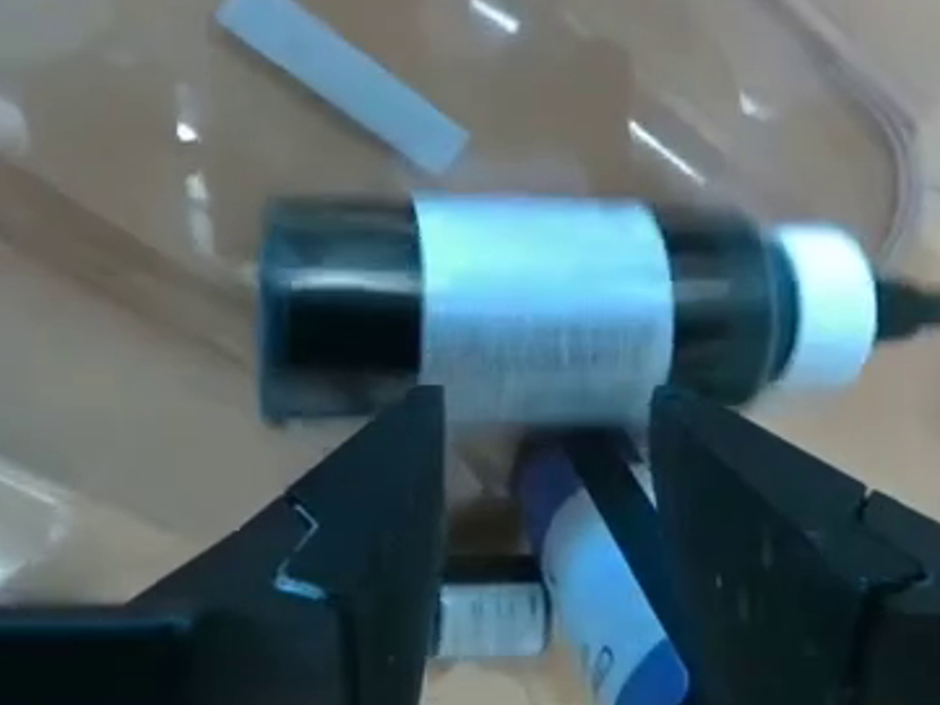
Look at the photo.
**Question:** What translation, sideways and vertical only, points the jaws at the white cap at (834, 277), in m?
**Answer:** Roughly 0.048 m right and 0.008 m up.

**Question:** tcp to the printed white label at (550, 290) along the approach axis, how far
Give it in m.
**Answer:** 0.026 m more.

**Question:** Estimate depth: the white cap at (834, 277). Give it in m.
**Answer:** Close to 0.142 m.

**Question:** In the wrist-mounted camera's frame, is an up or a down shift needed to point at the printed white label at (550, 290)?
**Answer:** Move the hand up.

